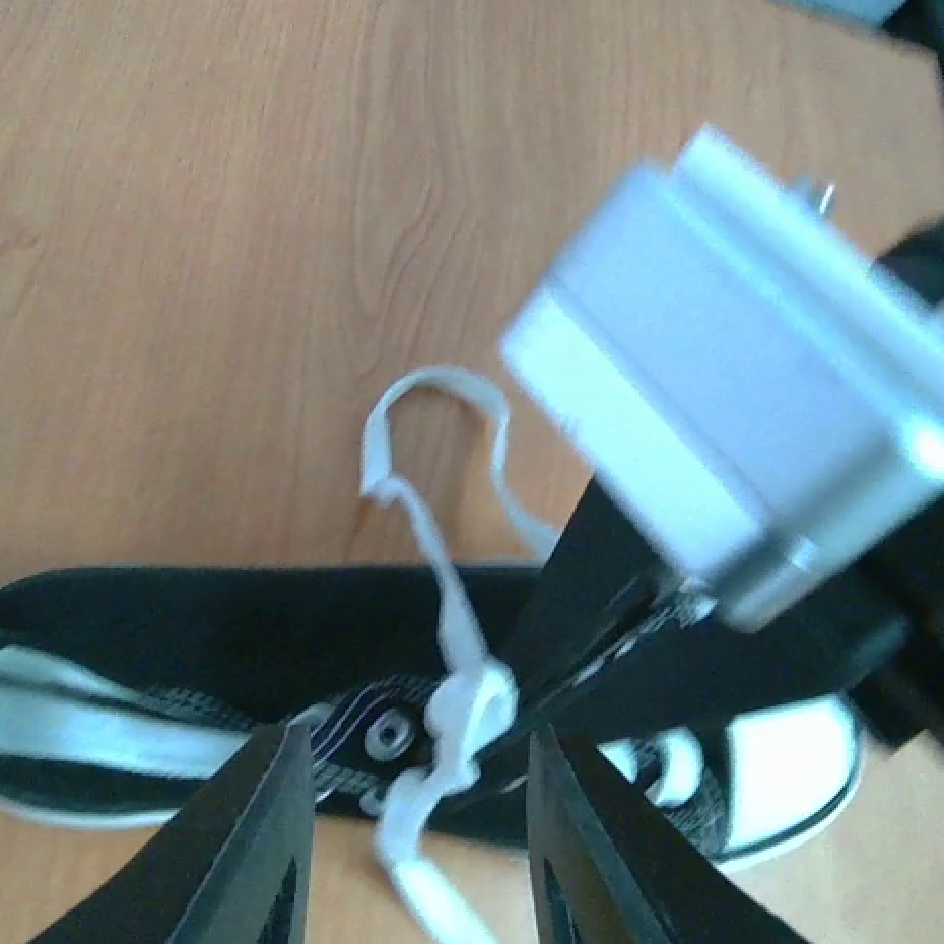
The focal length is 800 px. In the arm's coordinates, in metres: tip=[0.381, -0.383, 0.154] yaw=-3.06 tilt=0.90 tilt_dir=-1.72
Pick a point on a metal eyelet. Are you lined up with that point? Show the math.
Metal eyelet: pixel (390, 735)
Going straight down, the gripper lands at: (282, 823)
Error right in the image ~ 0.015 m
Error up in the image ~ 0.016 m
Image right, in the arm's axes = (cos(yaw), sin(yaw)) = (cos(-3.06), sin(-3.06)) = (-0.997, -0.082)
Image up, in the arm's axes = (-sin(yaw), cos(yaw)) = (0.082, -0.997)
Move = error right * image right + error up * image up = 0.015 * (-0.997, -0.082) + 0.016 * (0.082, -0.997) = (-0.014, -0.017) m
New position = tip + move = (0.381, -0.383) + (-0.014, -0.017) = (0.367, -0.400) m
Length of the move = sqrt((-0.014)**2 + (-0.017)**2) = 0.022 m
Lined up (within 0.02 m)? 0.022 >= 0.02, so no
